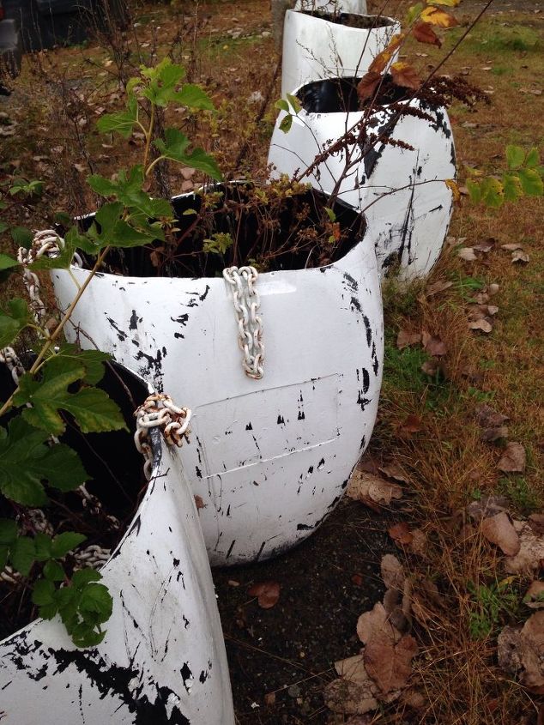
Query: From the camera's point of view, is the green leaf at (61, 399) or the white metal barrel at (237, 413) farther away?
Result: That's the white metal barrel.
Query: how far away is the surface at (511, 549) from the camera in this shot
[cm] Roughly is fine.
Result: Approximately 223 cm.
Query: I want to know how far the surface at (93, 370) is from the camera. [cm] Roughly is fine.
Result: Approximately 139 cm.
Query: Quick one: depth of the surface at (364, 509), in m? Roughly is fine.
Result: It's roughly 2.39 m from the lens.
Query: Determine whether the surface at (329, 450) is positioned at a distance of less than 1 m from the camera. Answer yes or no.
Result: No.
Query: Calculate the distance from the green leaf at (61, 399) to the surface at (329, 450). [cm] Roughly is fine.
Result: About 81 cm, straight-line.
